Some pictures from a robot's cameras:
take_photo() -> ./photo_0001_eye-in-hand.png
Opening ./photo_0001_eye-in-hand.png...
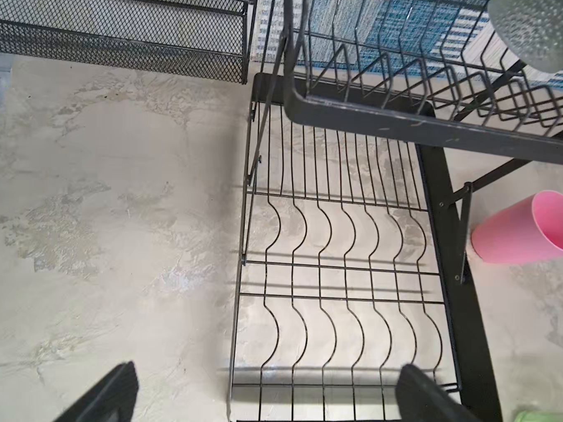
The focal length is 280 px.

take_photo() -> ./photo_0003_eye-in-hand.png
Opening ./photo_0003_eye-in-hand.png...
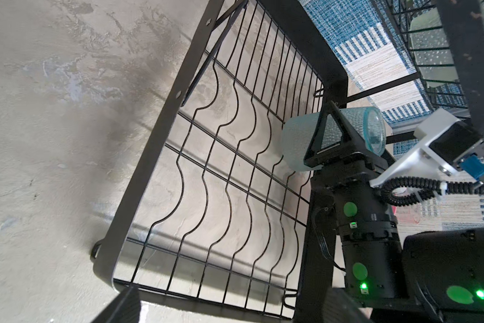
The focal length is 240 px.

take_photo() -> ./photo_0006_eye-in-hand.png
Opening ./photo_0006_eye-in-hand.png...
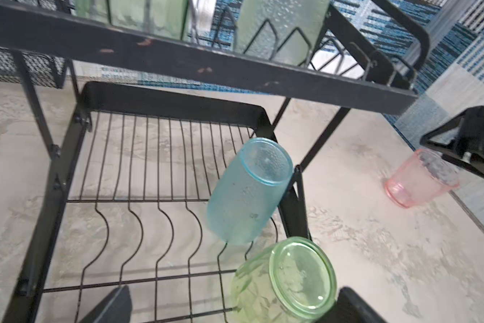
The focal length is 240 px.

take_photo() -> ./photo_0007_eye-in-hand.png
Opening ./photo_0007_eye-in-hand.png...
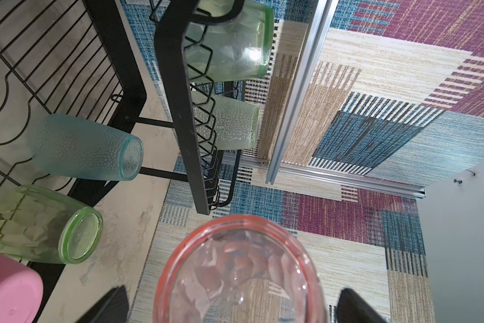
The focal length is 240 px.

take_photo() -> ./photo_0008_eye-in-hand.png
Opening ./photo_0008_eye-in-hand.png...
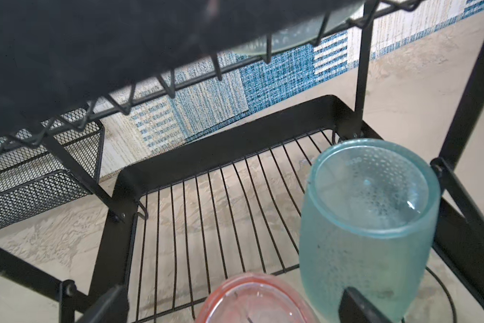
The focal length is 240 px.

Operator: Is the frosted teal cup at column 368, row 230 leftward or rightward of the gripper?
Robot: That's right.
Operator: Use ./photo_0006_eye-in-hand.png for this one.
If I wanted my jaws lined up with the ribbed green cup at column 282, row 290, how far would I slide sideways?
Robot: 1.7 inches to the right or so.
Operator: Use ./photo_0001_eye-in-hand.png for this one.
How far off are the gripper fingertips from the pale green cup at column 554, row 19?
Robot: Roughly 10.9 inches.
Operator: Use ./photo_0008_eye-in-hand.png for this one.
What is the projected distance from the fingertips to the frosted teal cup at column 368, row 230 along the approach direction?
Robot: Approximately 0.7 inches.
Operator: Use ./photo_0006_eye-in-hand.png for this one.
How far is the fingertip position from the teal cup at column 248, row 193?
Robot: About 6.0 inches.
